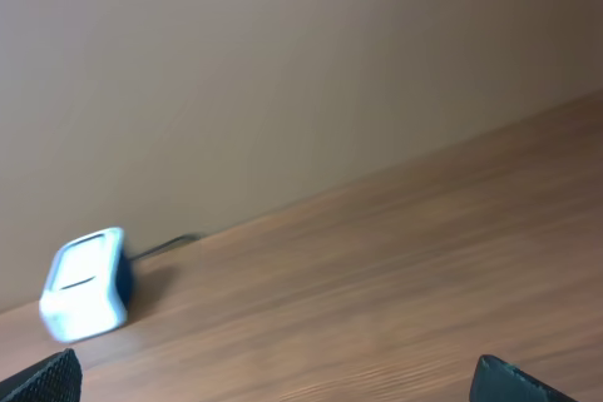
Find: distance between gripper tips and the small white scanner. Use mm.
443 mm.

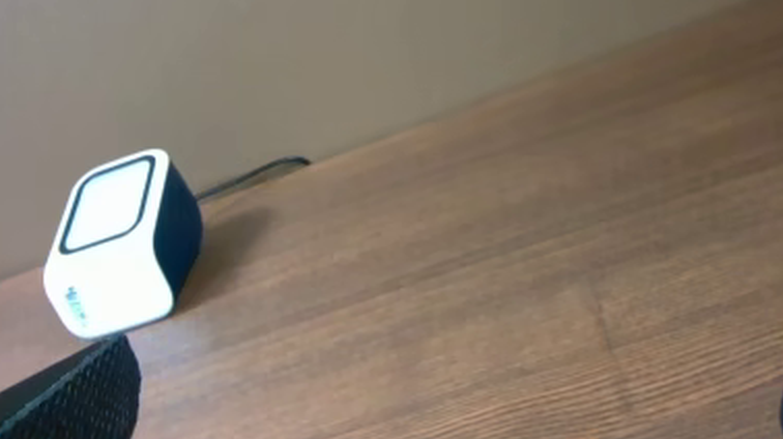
Find: distance between gripper tips and the white cube scanner. Use mm.
444 mm.

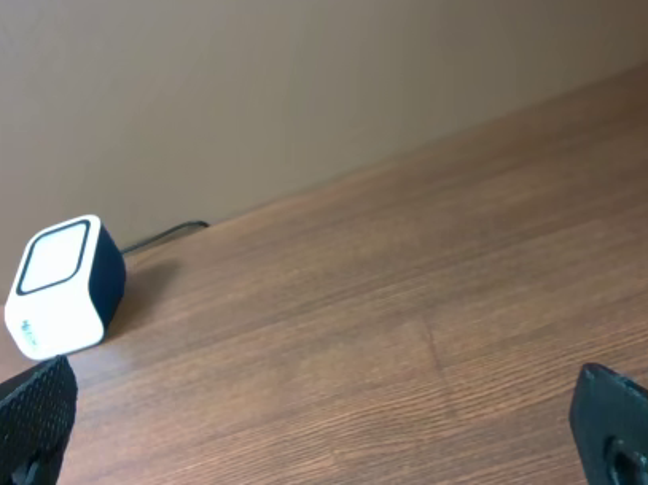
Find: distance between gripper tips and the white cube scanner. Use mm.
445 mm.

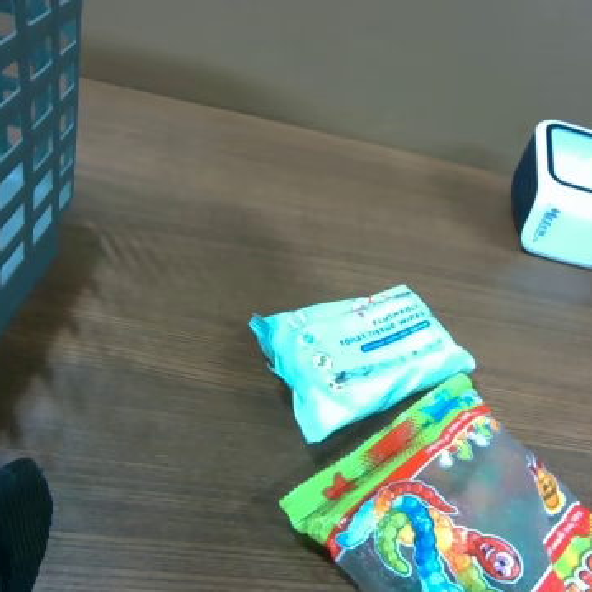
Find: distance between gripper tips and the white cube scanner. Use mm.
440 mm.

